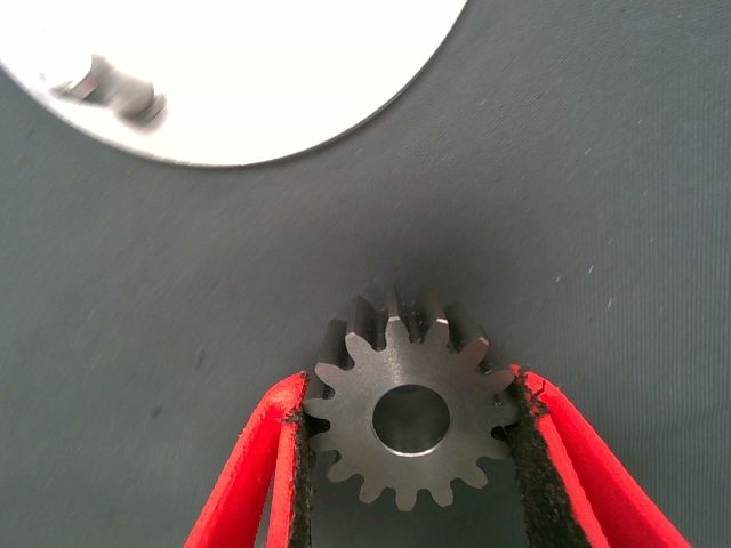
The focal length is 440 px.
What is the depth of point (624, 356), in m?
0.124
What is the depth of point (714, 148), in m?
0.111
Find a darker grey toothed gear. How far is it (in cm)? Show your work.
Location: (412, 410)
Edge pixels: (305, 408), (506, 395)
Apparent size = √((506 − 305)² + (408 − 395)²) = 201 px
True size ≈ 3.9 cm
Depth = focal length × true size / apparent size = 440 × 3.9 / 201 = 8.5 cm
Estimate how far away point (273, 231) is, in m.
0.120
